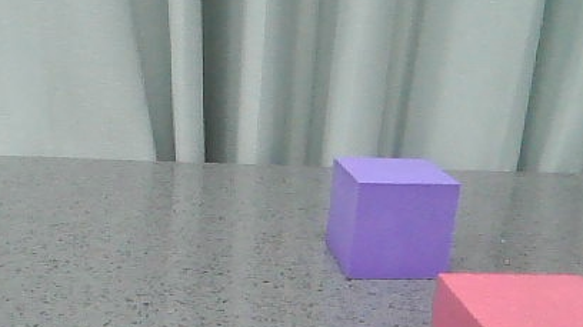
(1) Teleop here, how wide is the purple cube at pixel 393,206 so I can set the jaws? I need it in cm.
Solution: 7.7 centimetres
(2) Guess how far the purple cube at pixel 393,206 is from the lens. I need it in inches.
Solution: 15.7 inches
